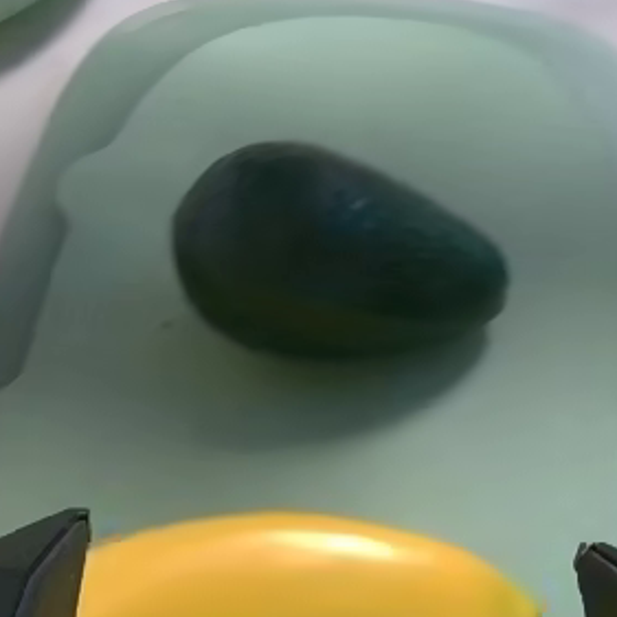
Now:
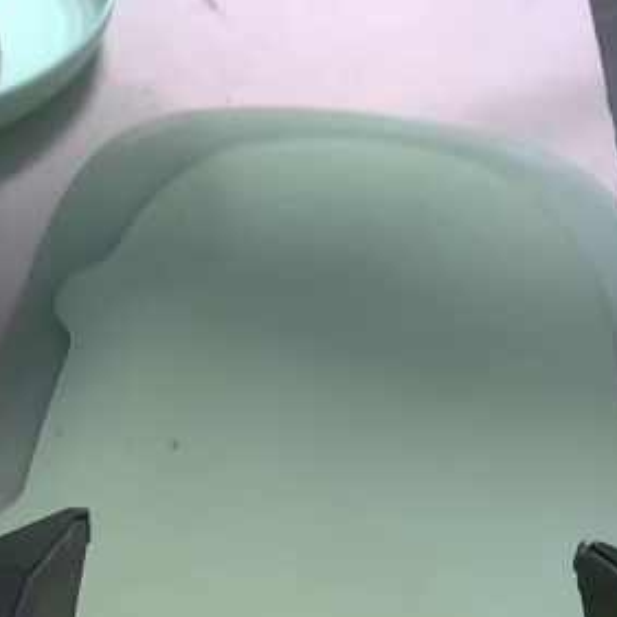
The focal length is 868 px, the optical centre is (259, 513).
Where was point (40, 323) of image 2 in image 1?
[41, 212]
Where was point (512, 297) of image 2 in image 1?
[520, 171]
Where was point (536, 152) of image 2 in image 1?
[556, 20]
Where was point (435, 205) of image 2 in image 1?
[445, 80]
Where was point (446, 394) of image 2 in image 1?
hidden
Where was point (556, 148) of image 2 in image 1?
[577, 14]
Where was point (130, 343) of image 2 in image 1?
[129, 229]
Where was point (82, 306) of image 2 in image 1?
[82, 194]
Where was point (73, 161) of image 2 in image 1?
[78, 50]
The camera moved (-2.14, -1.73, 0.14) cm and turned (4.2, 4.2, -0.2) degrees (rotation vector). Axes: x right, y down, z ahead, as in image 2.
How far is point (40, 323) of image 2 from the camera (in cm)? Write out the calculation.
Same point in image 1: (41, 212)
Lens distortion: small
Without the rotation = (41, 212) rotated by (-4.2, -4.2, 0.2) degrees = (-21, 275)
Parallax in x = -21 - 40 = -61 px
Pixels from centre = -21 - 259 = -280 px
Depth = (focal length · move right - pixels from centre · move ahead) / parallax = (868 · (-2.14) - (-280) · 0.14) / (-61) = (-1857.52 - (-39.2)) / (-61) = -1818.32 / (-61) = 29.8 cm
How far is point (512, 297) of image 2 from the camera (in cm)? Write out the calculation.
Same point in image 1: (520, 171)
Lens distortion: small
Without the rotation = (520, 171) rotated by (-4.2, -4.2, 0.2) degrees = (447, 249)
Parallax in x = 447 - 512 = -65 px
Pixels from centre = 447 - 259 = 188 px
Depth = (focal length · move right - pixels from centre · move ahead) / parallax = (868 · (-2.14) - 188 · 0.14) / (-65) = (-1857.52 - 26.32) / (-65) = -1883.84 / (-65) = 29.0 cm
